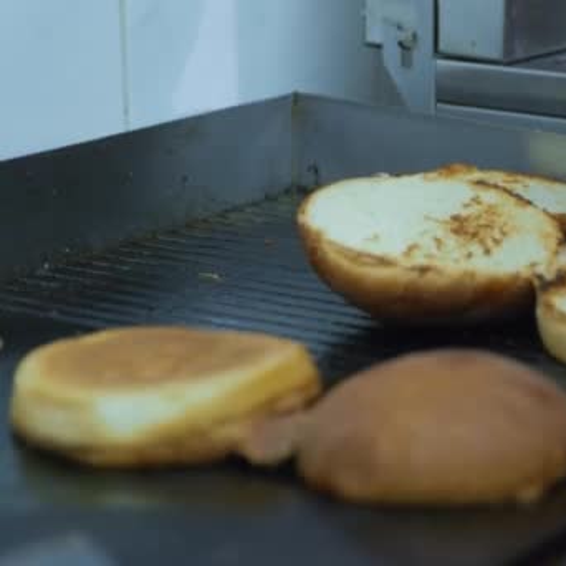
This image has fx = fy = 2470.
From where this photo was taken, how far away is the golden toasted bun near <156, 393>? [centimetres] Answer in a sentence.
The camera is separated from the golden toasted bun near <156, 393> by 87.5 centimetres.
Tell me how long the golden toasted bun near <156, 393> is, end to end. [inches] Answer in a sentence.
End to end, the golden toasted bun near <156, 393> spans about 4.4 inches.
